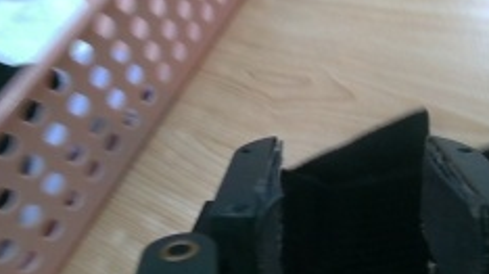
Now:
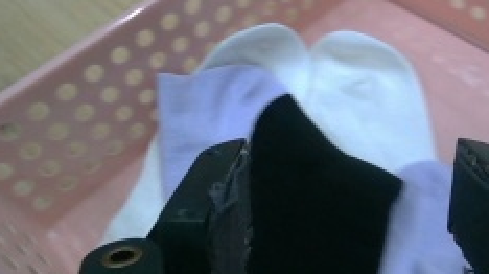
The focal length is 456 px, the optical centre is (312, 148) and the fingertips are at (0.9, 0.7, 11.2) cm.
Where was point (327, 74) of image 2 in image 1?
out of view
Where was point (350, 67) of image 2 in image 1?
[21, 2]
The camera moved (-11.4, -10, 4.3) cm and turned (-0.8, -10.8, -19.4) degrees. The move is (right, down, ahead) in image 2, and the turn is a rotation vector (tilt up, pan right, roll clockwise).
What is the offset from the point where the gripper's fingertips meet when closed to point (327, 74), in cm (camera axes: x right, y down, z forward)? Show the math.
In image 1: out of view, so can't triangulate
Estimated depth: about 28.0 cm
Right of the camera = (x - centre x) * depth / focal length = (327 - 312) * 28.0 / 456 = 0.9 cm
Down from the camera = (y - centre y) * depth / focal length = (74 - 148) * 28.0 / 456 = -4.5 cm
Offset = (right, down, depth) - fingertips = (0.9, -4.5, 28.0) - (0.9, 0.7, 11.2) = (0.0, -5.2, 16.8) cm
Between the fingers? no
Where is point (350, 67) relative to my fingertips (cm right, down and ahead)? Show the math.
In image 1: (21, 2)
Lens distortion: small
With the camera's turn undone = (21, 2) rotated by (0.8, 10.8, 19.4) degrees = (186, -61)
Shift in x = 186 - 350 = -164 px
Pixels from centre = 186 - 312 = -126 px
Depth = (focal length * move right - pixels from centre * move ahead) / shift = (456 * (-11.4) - (-126) * 4.3) / (-164) = (-5198.4 - (-541.8)) / (-164) = -4656.6 / (-164) = 28.4 cm
Right of the camera = (x - centre x) * depth / focal length = (350 - 312) * 28.4 / 456 = 2.4 cm
Down from the camera = (y - centre y) * depth / focal length = (67 - 148) * 28.4 / 456 = -5.0 cm
Offset = (right, down, depth) - fingertips = (2.4, -5.0, 28.4) - (0.9, 0.7, 11.2) = (1.5, -5.7, 17.2) cm
Between the fingers? no
